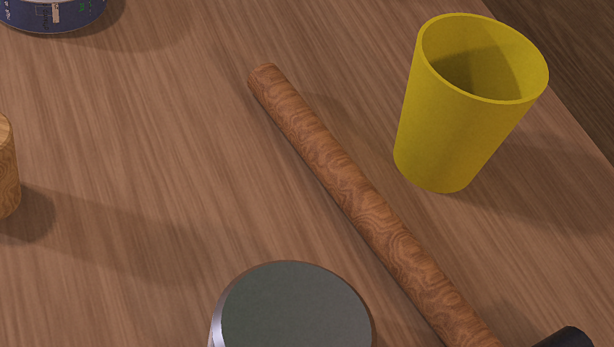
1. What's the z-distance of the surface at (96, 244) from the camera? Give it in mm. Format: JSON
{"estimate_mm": 435}
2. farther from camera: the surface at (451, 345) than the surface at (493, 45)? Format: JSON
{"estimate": false}
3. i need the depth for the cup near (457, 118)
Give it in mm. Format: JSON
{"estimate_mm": 450}
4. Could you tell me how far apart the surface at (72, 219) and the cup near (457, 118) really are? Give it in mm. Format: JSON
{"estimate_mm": 232}
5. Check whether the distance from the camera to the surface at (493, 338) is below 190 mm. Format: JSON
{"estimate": false}
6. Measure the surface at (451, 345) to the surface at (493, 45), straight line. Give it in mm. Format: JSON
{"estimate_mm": 196}
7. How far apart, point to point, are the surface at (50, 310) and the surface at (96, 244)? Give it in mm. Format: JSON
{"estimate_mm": 48}
